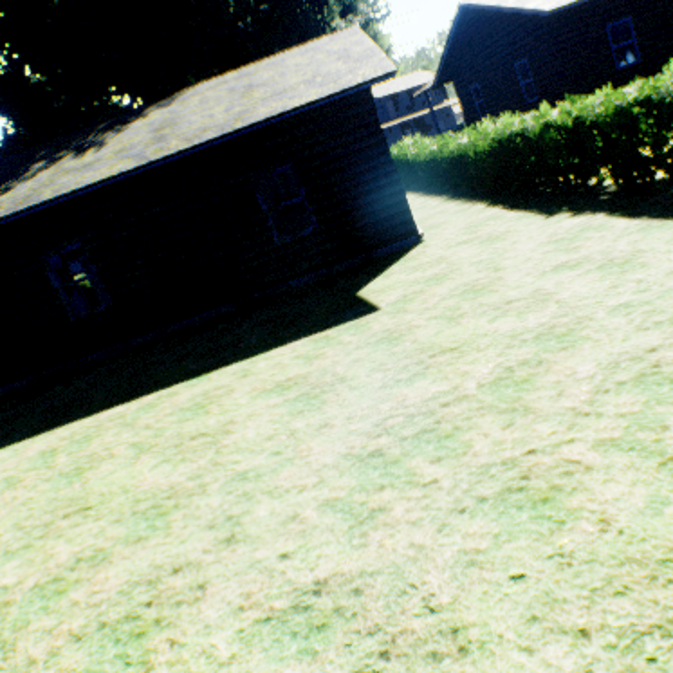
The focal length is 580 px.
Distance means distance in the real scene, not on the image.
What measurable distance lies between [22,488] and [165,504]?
9.90 ft

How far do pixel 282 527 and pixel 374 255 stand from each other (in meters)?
9.31

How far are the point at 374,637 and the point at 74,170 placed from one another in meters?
12.7

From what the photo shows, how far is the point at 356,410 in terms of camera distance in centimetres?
577

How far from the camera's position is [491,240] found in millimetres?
10446

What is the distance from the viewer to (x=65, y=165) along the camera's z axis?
13.9 meters

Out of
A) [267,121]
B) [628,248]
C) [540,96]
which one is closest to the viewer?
[628,248]

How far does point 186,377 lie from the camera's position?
31.3ft

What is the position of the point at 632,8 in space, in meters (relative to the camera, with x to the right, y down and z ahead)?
(10.36, -11.49, 18.26)

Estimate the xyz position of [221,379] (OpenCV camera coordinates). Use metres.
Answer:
(-1.62, 0.58, 8.67)

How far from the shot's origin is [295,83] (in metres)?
12.6

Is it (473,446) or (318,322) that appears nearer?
(473,446)

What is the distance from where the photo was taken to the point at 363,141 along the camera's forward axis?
12.4 meters

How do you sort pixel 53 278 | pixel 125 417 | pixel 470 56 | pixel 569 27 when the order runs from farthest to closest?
pixel 470 56, pixel 569 27, pixel 53 278, pixel 125 417

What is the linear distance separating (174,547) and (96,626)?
713 mm

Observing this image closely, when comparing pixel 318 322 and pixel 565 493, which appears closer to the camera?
pixel 565 493

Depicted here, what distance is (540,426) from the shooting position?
4190 millimetres

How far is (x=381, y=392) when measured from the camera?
593cm

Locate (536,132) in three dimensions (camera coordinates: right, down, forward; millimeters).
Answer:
(4356, -4429, 11763)

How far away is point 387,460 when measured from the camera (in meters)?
4.64

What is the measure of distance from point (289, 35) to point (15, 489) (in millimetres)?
29776

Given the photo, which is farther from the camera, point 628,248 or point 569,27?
point 569,27

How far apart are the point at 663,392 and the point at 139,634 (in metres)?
3.81
